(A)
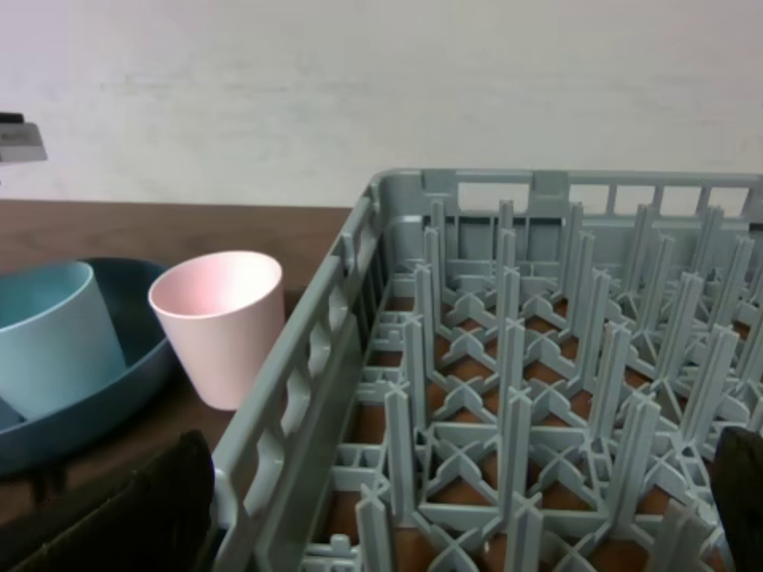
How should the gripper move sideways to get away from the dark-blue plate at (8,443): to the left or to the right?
right
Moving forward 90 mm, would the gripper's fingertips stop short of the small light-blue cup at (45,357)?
yes
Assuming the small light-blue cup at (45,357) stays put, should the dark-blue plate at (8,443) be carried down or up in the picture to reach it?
up
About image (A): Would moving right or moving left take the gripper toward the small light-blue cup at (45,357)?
left
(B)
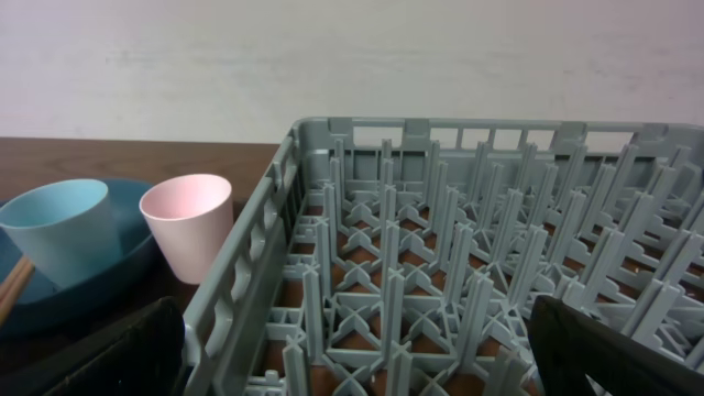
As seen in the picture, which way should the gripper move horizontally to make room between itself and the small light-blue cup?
right
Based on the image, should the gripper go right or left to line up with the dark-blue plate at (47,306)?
left
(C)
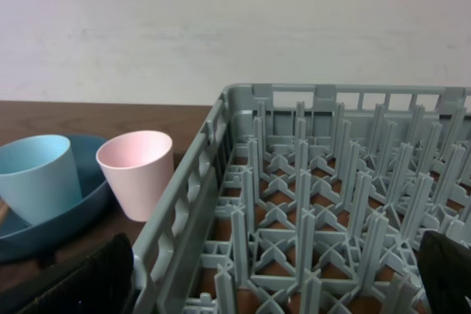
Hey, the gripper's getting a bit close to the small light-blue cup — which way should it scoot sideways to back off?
right
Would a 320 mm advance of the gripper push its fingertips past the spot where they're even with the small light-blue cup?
yes
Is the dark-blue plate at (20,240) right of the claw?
no
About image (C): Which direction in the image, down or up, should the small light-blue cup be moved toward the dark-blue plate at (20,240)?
down
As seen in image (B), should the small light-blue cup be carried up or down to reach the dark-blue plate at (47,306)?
down
